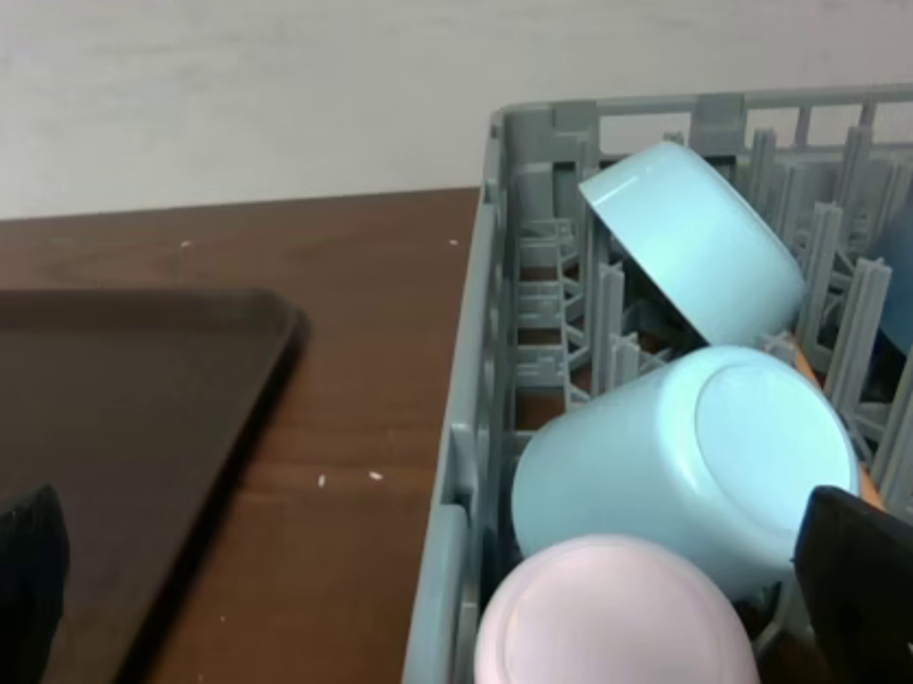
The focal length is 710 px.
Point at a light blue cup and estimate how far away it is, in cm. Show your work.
Position in the image: (682, 466)
Opposite edges: (633, 384), (734, 596)
Apparent span = sqrt((734 - 633)**2 + (596 - 384)**2) = 235 px
True span ~ 5.7 cm
Distance from the camera = focal length * true span / apparent span = 710 * 5.7 / 235 = 17.2 cm
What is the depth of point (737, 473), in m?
0.168
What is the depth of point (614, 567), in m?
0.160
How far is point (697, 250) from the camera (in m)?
0.285
